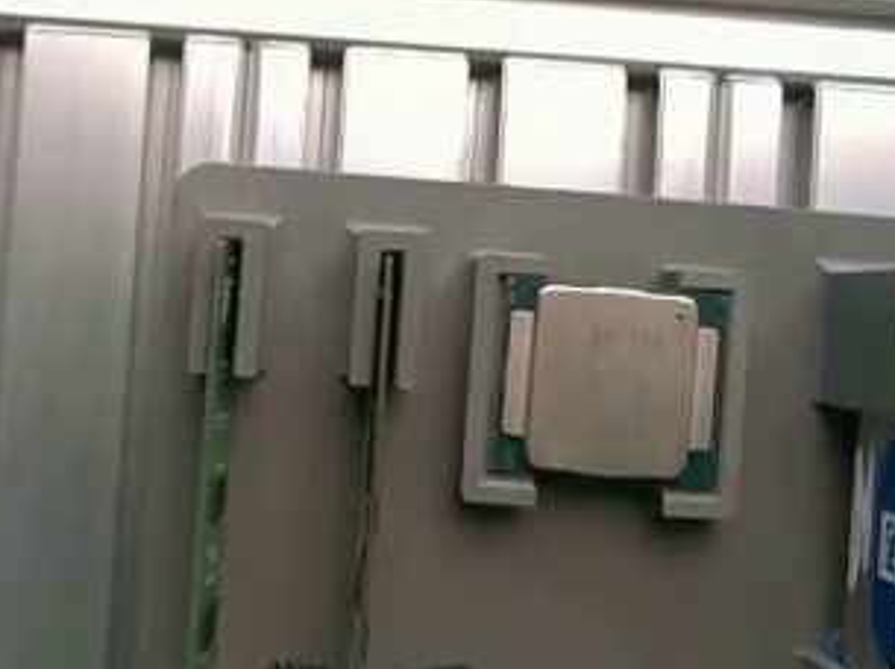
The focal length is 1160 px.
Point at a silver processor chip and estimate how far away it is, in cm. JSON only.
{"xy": [611, 356], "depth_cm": 26.6}
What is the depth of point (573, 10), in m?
0.293
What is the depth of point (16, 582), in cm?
28.2
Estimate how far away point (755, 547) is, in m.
0.279
